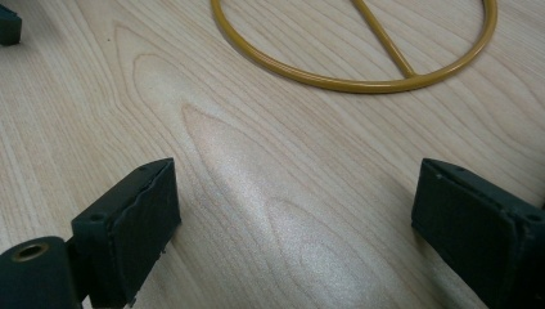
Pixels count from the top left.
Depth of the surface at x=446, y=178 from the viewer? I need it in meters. 0.072 m.
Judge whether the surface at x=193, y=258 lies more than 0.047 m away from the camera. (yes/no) Yes.
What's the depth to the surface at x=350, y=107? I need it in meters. 0.124 m.
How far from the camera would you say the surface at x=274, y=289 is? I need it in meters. 0.089 m.
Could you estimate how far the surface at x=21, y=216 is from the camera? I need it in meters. 0.100 m.
